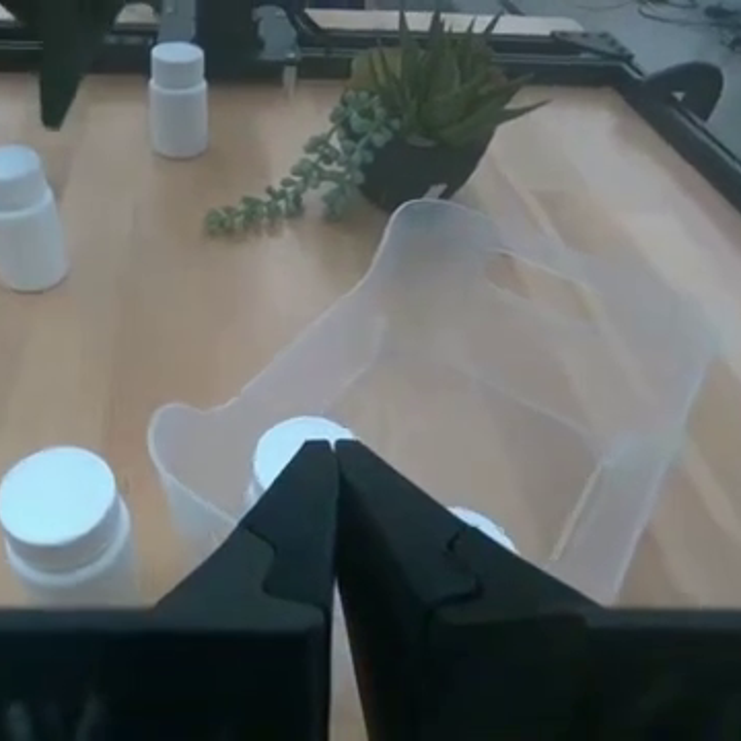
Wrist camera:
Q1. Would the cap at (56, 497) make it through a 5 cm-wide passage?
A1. yes

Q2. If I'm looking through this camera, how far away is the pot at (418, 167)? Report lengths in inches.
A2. 16.2

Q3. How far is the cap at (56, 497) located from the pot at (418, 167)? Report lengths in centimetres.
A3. 30.8

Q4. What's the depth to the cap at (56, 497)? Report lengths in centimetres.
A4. 20.3

